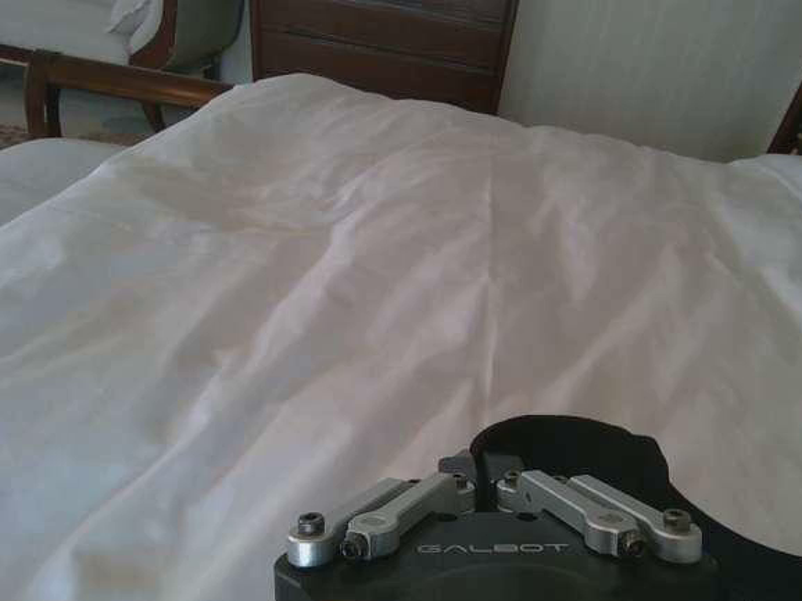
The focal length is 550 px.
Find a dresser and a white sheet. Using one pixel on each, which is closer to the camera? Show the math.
Dresser: at (418, 49), depth ~ 236.3 cm
White sheet: at (292, 297), depth ~ 49.2 cm
Comparison: 49.2 < 236.3
Closer to the camera: white sheet
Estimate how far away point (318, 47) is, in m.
2.380
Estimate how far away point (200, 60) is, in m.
2.438
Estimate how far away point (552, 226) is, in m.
0.714
